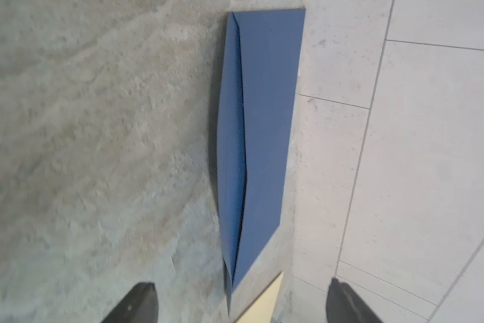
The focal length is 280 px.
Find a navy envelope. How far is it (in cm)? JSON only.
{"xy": [262, 39], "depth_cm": 18.4}
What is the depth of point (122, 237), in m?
0.126
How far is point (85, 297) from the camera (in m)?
0.116
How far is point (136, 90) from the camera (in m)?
0.113
